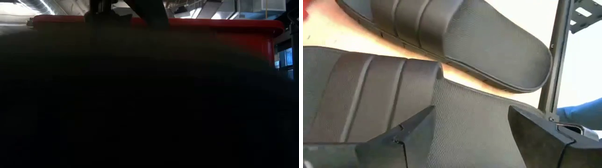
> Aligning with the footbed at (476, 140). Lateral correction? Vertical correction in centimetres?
You'd go 1.6cm to the right and 6.6cm down.
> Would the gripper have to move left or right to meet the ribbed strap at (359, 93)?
My answer: left.
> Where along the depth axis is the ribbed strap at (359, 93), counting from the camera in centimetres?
Estimated at 14.6cm.
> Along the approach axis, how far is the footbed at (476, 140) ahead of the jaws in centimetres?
4.9cm forward.
